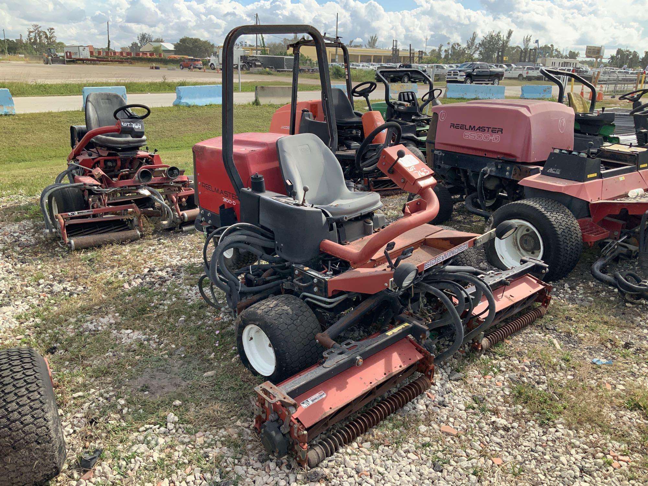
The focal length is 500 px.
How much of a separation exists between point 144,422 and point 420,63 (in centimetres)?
5838

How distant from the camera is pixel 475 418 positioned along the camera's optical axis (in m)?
2.91

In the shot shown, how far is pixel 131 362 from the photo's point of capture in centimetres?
347

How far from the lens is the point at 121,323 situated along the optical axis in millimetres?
4000

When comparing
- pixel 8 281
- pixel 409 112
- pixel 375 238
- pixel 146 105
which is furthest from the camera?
pixel 146 105

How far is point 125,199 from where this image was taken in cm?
595

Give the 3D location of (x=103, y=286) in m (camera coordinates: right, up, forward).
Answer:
(-2.06, -0.41, 4.65)

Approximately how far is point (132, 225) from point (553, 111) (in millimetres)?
4923

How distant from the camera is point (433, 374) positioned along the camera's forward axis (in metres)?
3.07

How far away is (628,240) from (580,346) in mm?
1620

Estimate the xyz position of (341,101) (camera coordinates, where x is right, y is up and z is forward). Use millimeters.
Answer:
(271, 2259, 7914)

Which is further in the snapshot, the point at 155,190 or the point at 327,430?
the point at 155,190

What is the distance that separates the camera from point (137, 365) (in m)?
3.44

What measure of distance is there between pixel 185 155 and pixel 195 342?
307 inches

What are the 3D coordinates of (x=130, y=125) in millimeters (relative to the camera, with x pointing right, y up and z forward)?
(-2370, 1439, 6070)

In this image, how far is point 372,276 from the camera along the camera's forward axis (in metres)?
2.97

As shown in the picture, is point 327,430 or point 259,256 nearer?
point 327,430

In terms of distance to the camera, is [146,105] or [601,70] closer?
[146,105]

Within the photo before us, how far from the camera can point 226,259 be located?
4.77 m

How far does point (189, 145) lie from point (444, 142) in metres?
7.89

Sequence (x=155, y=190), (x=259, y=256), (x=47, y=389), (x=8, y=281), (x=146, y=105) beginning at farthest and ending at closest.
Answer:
(x=146, y=105) → (x=155, y=190) → (x=8, y=281) → (x=259, y=256) → (x=47, y=389)

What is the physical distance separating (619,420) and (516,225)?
2074 millimetres

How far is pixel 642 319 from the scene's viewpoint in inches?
155
